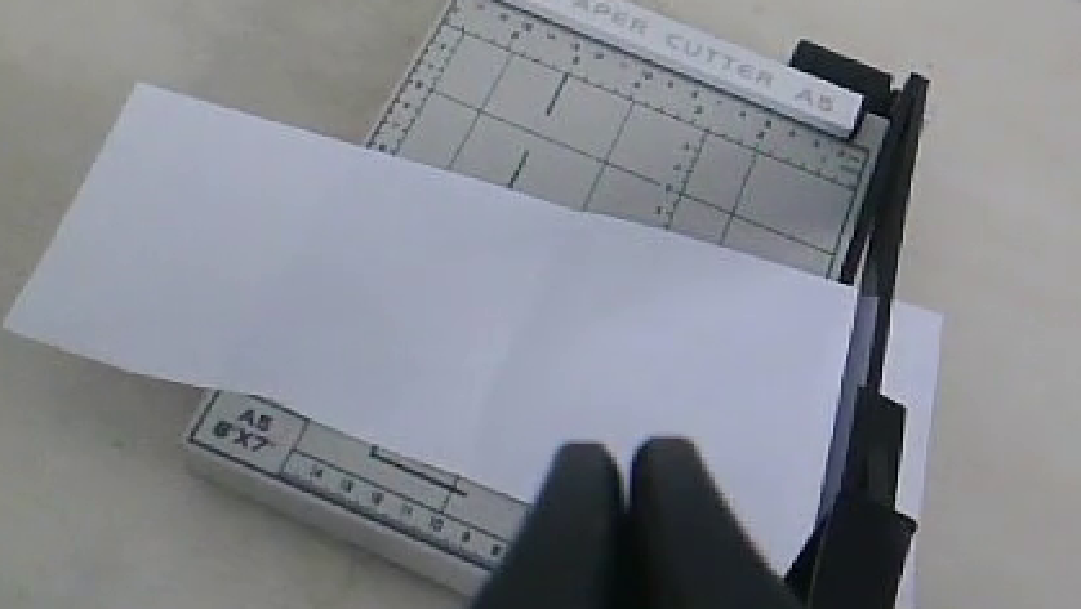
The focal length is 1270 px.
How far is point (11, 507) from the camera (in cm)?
41.4
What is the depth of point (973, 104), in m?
0.559
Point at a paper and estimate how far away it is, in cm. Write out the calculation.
Position in the image: (468, 323)
Edges: (401, 450), (476, 182)
Size in the image = √((476 - 401)² + (450 - 182)²) = 278 px
True size ≈ 10.0 cm
Depth = focal length · true size / size in the image = 1270 · 10.0 / 278 = 45.7 cm
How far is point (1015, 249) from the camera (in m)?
0.524
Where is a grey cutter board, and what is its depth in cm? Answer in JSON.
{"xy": [514, 101], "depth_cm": 48.0}
